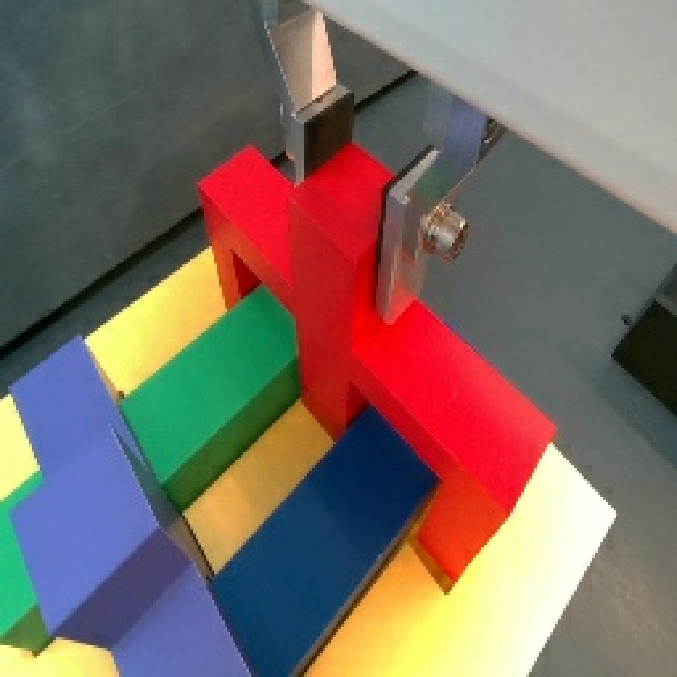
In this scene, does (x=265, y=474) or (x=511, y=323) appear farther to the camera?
(x=511, y=323)

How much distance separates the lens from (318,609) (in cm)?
14.7

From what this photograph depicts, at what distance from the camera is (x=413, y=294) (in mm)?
143

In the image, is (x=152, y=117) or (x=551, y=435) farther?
(x=152, y=117)

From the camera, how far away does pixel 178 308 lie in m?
0.24

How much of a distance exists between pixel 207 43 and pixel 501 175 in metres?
0.26

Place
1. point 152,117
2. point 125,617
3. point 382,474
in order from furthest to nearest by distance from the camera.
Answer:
1. point 152,117
2. point 382,474
3. point 125,617

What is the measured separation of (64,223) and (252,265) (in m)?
0.18

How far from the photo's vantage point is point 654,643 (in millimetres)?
213

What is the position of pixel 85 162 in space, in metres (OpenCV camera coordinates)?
(-0.174, -0.096, 0.293)

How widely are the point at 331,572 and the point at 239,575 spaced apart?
0.112 feet

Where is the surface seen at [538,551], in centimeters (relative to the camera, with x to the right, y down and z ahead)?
(9.2, 7.0, 18.1)

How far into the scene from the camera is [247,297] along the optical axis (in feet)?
0.67

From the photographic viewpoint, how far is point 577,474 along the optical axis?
0.643 feet

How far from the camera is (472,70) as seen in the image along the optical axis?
0.07 meters

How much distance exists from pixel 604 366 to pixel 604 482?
0.07 m

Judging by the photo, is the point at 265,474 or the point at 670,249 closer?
the point at 265,474

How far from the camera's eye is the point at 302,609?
14.7 centimetres

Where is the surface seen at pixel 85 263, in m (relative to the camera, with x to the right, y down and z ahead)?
(-0.177, -0.043, 0.298)

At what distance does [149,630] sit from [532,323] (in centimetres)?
27.8

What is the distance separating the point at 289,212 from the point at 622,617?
23.5 cm

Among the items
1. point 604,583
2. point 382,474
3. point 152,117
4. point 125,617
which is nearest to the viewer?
point 125,617

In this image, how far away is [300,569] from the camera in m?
0.15
